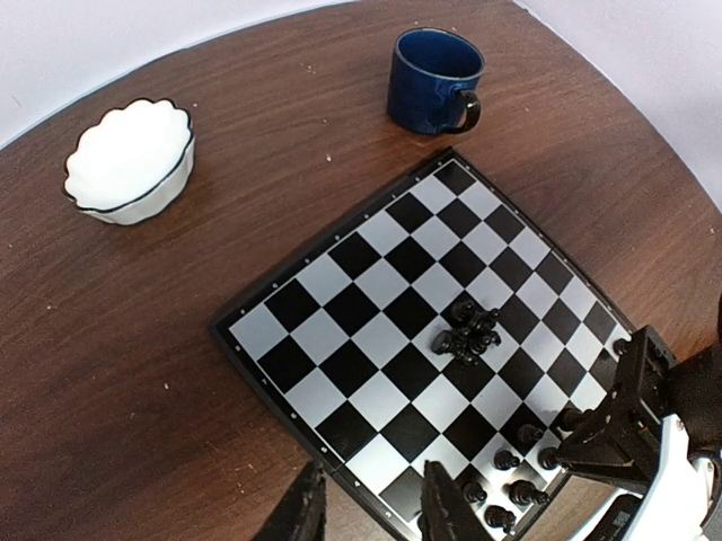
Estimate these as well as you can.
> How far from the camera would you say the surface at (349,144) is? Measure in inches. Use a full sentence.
The surface at (349,144) is at a depth of 14.4 in.
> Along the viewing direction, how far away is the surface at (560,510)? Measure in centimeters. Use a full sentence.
Relative to the camera, the surface at (560,510) sits at a depth of 25.1 cm.
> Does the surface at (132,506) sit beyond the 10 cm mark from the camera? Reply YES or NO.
YES
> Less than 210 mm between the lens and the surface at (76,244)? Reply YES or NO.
NO
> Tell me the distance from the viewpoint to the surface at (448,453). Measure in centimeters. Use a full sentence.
Looking through the camera, the surface at (448,453) is about 24.9 cm away.
